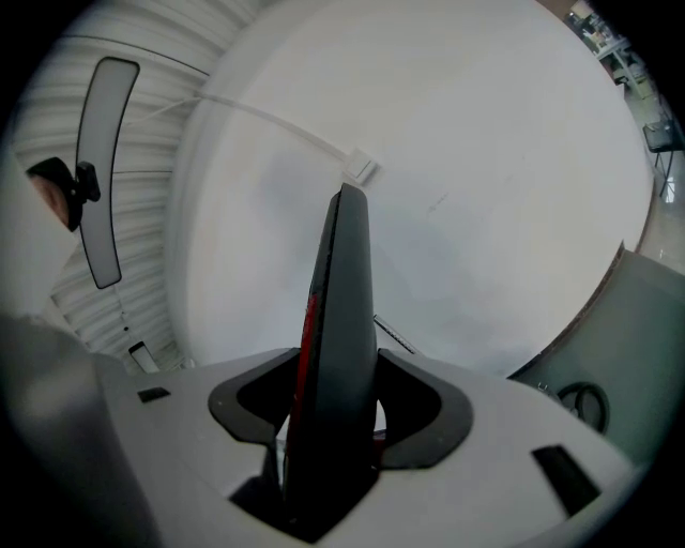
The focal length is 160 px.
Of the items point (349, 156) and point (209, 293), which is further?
point (209, 293)

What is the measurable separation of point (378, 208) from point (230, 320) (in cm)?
117.5

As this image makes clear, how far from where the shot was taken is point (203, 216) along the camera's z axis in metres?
0.76

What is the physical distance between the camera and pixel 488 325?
20.21 inches

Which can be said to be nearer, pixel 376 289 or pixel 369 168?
pixel 369 168

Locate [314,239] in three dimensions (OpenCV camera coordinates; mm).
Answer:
(-108, -127, 608)

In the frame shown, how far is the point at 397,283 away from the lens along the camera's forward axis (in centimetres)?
57.1

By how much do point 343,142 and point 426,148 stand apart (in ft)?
0.89

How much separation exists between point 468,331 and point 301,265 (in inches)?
29.55

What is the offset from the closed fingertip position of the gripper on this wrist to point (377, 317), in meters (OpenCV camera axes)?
(0.150, 0.132, 0.535)

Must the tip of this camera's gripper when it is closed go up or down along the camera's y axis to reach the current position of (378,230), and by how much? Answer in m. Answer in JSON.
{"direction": "up", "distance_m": 0.194}

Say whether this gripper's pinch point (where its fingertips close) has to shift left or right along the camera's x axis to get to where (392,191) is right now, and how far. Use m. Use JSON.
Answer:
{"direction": "right", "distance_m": 0.168}

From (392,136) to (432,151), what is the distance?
5.38 inches

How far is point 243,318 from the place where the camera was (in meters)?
0.93

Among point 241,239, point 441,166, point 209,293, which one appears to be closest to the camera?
point 441,166

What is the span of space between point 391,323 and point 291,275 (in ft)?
1.55

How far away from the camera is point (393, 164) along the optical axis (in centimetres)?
44.5

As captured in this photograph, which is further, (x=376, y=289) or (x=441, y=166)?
(x=376, y=289)

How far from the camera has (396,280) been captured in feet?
1.87

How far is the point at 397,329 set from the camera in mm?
635

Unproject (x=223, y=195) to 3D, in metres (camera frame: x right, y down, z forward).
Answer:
(-0.605, -0.391, 0.667)

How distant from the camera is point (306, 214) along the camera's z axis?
1.911 feet

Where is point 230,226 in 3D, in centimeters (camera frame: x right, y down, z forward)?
(-56.9, -23.4, 71.5)

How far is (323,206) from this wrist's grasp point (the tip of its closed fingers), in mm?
537

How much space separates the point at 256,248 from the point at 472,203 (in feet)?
2.88

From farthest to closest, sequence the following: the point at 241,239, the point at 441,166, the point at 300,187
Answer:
the point at 241,239
the point at 300,187
the point at 441,166

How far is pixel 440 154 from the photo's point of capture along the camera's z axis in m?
0.39
